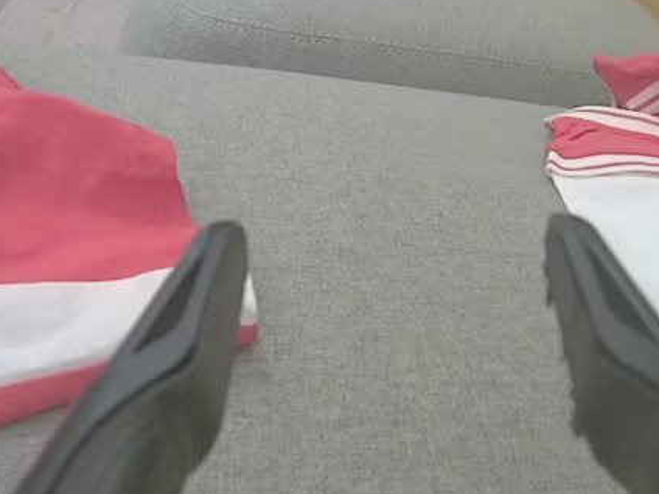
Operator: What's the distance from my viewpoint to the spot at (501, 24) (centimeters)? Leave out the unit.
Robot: 66.3
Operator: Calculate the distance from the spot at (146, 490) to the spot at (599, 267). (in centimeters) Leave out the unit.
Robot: 5.5
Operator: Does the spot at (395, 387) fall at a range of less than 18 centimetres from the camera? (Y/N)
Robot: N
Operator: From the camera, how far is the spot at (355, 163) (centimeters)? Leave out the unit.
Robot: 36.2
